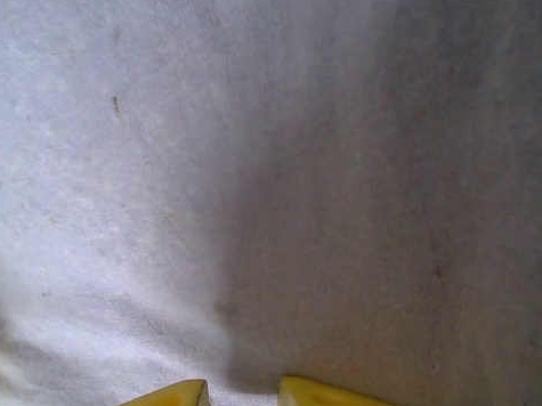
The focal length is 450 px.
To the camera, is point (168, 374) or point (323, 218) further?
point (168, 374)

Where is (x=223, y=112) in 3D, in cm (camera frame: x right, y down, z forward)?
(-0.8, -1.5, 7.3)

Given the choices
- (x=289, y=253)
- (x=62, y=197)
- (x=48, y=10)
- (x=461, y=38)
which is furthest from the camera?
(x=62, y=197)

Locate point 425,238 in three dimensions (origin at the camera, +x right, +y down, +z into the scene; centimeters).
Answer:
(2.1, 0.5, 6.3)

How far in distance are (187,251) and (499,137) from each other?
0.059 metres

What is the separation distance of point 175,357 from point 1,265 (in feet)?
0.269

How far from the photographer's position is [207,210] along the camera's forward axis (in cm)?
8.3

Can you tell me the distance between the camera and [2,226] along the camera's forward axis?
0.492 feet

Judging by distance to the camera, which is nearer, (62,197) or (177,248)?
(177,248)

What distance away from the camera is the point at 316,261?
0.075 metres

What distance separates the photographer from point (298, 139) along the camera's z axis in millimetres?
70

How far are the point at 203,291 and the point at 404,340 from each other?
1.61 inches

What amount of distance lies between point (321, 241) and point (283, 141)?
0.017m

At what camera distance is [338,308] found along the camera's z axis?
0.075 metres

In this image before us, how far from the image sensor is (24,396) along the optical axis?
0.171 metres

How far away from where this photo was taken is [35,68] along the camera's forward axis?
11.1 cm

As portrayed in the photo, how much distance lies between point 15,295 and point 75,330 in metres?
0.035

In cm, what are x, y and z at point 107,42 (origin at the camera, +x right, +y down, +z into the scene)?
(-3.0, -3.0, 8.2)

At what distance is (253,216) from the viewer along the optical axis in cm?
7.8

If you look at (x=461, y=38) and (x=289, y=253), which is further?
(x=289, y=253)

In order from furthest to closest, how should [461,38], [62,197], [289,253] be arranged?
[62,197]
[289,253]
[461,38]

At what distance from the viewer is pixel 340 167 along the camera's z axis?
0.067m

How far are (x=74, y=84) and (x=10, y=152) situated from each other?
4.7cm
